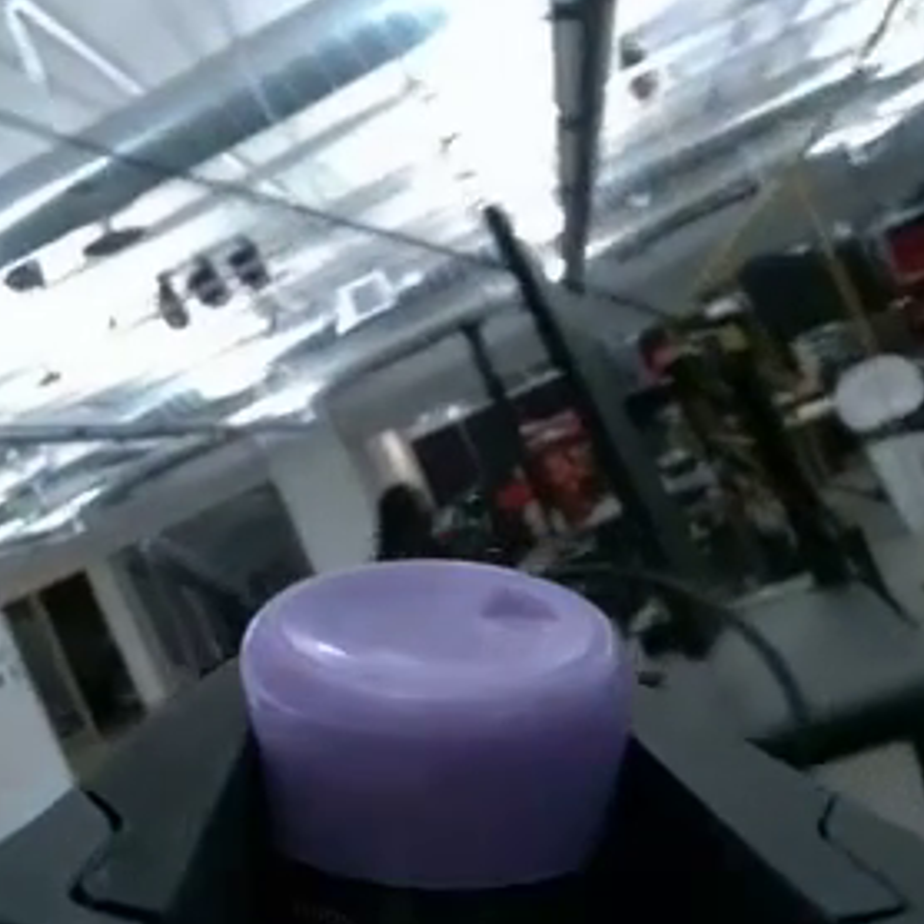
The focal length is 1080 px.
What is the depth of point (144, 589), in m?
4.956
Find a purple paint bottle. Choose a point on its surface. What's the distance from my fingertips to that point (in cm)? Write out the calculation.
Where the fingertips would meet: pixel (424, 699), depth: about 10.9 cm
Purple paint bottle: pixel (433, 666), depth: about 8.5 cm
Ahead = object depth - fingertip depth = 8.5 - 10.9 = -2.4 cm
Right of the fingertips: about -0.2 cm
Down from the fingertips: about -0.7 cm
Total distance = sqrt(ahead^2 + right^2 + down^2) = sqrt((-2.4)^2 + (-0.2)^2 + (-0.7)^2) = 2.5 cm
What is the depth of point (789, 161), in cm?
493.0
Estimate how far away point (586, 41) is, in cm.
310.9
